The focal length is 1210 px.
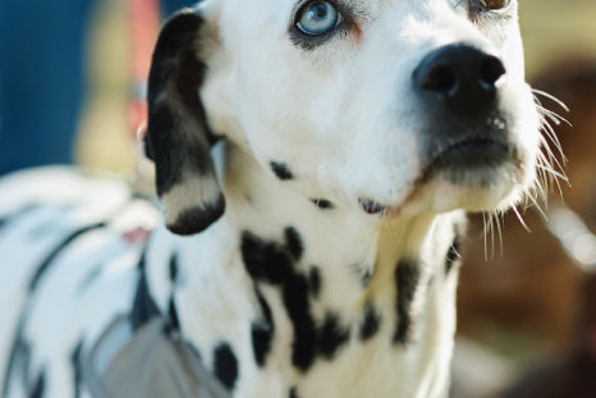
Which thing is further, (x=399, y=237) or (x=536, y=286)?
(x=536, y=286)

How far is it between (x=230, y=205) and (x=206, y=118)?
15 centimetres

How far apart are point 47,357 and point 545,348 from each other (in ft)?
12.3

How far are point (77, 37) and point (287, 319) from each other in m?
1.81

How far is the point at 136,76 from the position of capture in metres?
2.72

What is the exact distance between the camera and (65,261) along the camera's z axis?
2526mm

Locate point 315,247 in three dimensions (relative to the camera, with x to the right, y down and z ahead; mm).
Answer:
(28, 78, 1940)

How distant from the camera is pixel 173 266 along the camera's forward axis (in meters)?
2.09

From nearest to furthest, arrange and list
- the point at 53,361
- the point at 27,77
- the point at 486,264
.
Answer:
the point at 53,361 < the point at 27,77 < the point at 486,264

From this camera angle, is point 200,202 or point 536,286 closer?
point 200,202

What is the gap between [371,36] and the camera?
1.78 metres

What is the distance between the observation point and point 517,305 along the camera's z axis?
5302mm

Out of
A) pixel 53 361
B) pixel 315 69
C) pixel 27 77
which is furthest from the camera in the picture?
pixel 27 77

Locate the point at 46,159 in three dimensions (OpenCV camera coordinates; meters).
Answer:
(-0.74, -0.12, 3.57)

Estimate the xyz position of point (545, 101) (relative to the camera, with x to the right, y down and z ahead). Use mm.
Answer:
(956, -375, 4633)

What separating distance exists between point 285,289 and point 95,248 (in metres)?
0.67

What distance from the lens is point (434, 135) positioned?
1657 mm

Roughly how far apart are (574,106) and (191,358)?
3.25 metres

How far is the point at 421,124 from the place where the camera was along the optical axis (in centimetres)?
166

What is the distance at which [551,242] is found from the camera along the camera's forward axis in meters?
5.19

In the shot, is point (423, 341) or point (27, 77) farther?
point (27, 77)

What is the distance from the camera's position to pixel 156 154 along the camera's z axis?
76.1 inches

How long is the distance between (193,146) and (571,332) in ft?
5.44
